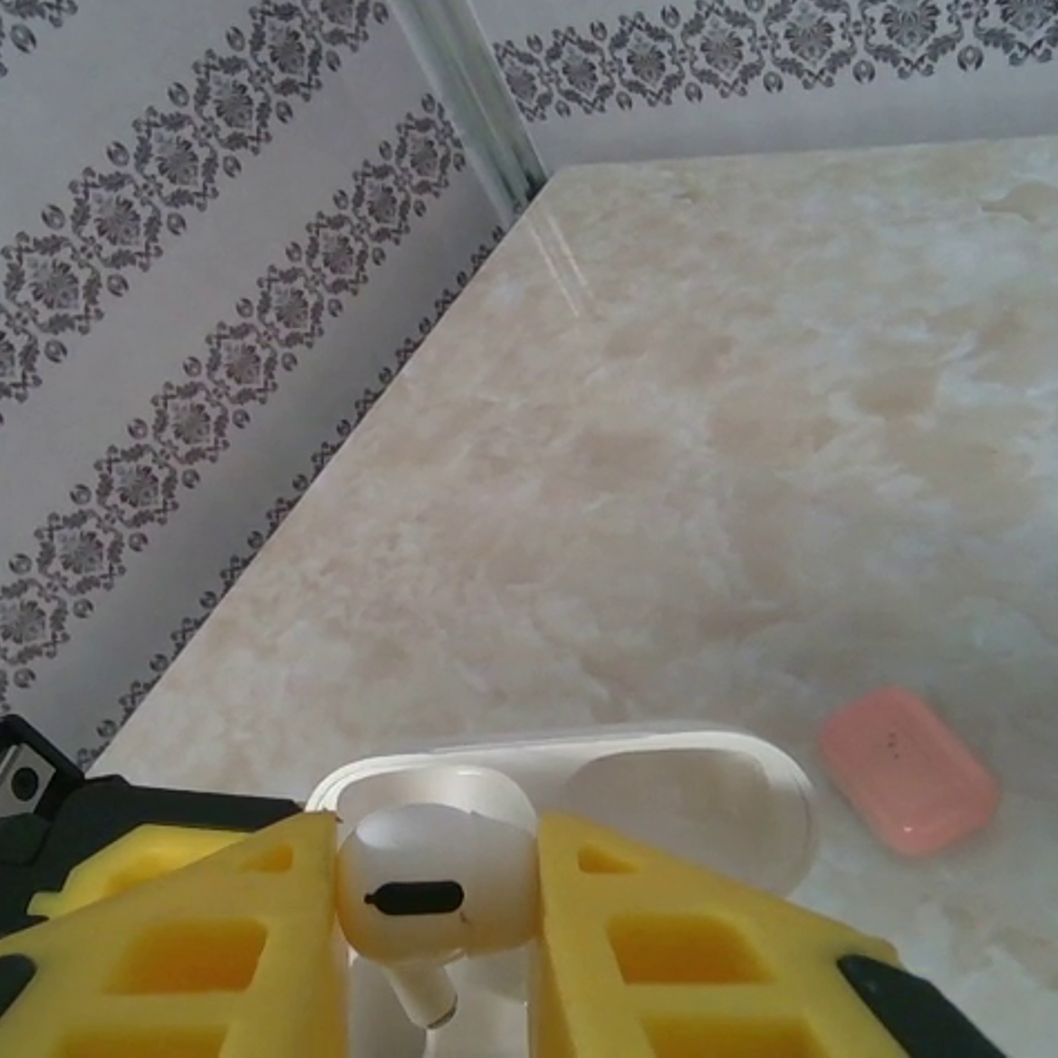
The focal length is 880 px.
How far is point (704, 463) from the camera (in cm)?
47.4
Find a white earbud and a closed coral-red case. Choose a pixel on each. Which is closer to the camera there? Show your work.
White earbud: pixel (427, 876), depth ≈ 7.9 cm
Closed coral-red case: pixel (907, 771), depth ≈ 31.6 cm
Comparison: 7.9 < 31.6
Closer to the camera: white earbud
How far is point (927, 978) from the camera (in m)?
0.061
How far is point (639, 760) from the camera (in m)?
0.100
